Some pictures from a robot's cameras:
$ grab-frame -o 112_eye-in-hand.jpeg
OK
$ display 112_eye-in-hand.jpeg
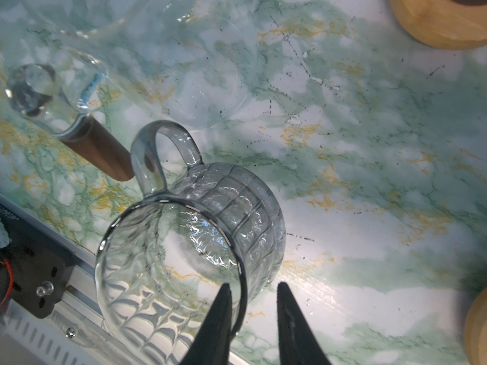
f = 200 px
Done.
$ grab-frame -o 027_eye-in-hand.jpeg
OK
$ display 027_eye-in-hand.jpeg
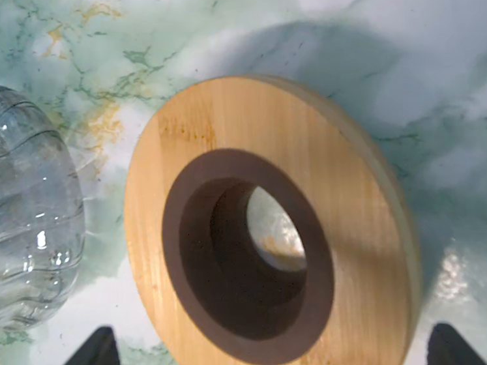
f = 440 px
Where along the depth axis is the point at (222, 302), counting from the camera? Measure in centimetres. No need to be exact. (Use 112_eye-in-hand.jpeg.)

8 cm

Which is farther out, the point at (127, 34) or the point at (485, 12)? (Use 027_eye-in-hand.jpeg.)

the point at (127, 34)

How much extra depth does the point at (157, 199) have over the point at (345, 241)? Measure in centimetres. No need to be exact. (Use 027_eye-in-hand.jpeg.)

4 cm

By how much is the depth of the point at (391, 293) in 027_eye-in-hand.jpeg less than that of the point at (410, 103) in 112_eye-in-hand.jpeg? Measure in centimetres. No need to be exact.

4 cm

